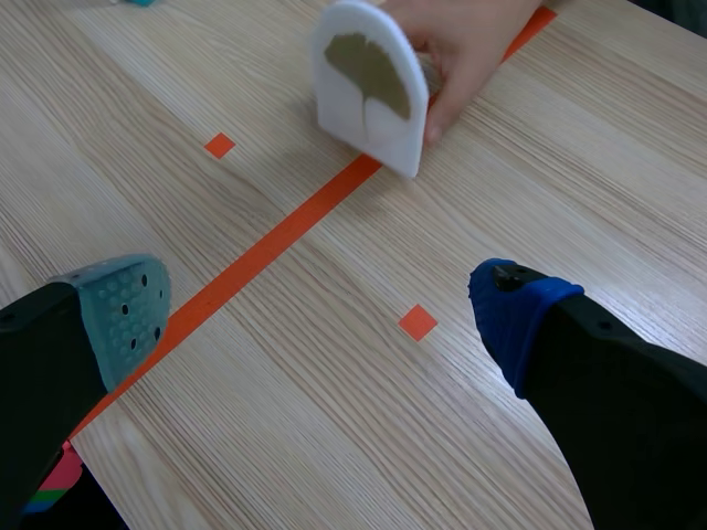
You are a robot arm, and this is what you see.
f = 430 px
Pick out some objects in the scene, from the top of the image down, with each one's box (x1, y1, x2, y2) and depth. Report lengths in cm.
1. orange tape strip: [71, 8, 556, 438], 30.3 cm
2. orange square sticker: [204, 132, 235, 159], 35.8 cm
3. teal plastic object: [51, 254, 171, 392], 10.3 cm
4. orange square sticker: [399, 305, 437, 341], 29.5 cm

